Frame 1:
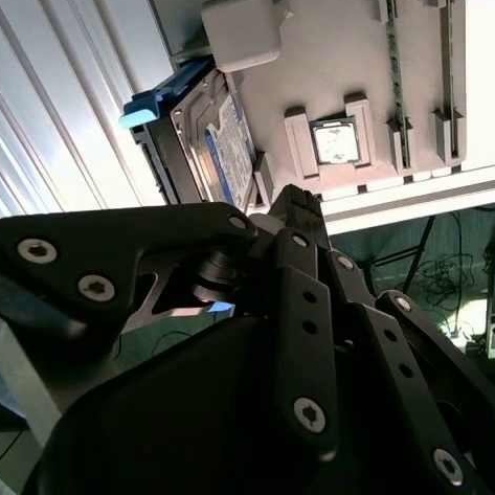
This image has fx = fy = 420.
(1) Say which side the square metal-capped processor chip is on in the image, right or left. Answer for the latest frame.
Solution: right
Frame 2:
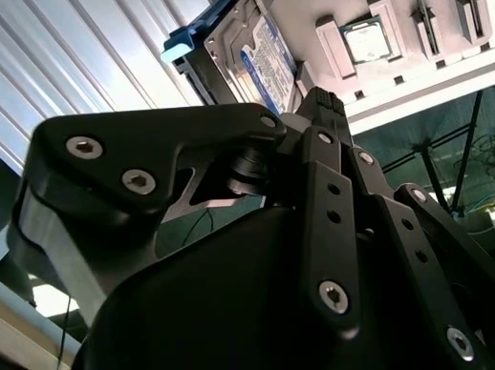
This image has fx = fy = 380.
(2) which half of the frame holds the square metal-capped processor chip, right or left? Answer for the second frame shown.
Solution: right
